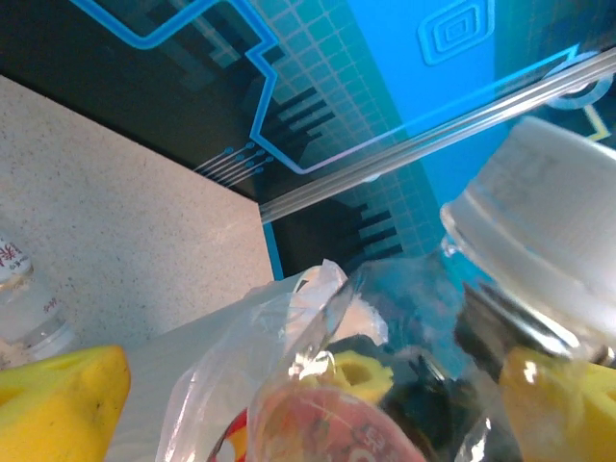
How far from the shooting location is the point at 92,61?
47.6cm

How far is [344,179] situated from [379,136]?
0.147 m

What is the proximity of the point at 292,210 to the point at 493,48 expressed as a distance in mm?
560

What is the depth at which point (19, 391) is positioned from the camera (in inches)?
2.77

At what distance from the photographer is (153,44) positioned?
0.480m

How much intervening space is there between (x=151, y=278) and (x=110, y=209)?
11.5 centimetres

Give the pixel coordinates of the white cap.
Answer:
(549, 221)

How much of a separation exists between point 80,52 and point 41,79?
0.229ft

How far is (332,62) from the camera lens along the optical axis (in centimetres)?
59.0

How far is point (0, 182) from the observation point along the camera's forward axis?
1.341 feet

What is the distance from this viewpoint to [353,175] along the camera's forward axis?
3.009 feet

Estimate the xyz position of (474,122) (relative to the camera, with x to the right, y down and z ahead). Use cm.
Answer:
(36.3, -23.4, 81.0)

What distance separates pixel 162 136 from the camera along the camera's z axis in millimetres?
643

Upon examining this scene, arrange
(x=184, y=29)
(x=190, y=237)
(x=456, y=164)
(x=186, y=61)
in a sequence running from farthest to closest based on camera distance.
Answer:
1. (x=456, y=164)
2. (x=190, y=237)
3. (x=186, y=61)
4. (x=184, y=29)

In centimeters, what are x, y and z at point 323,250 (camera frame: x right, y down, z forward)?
(3.9, 5.0, 93.0)

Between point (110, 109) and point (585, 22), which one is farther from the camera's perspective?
point (585, 22)

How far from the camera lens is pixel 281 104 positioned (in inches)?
25.65

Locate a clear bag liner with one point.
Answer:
(217, 370)

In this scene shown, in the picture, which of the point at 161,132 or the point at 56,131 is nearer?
the point at 56,131
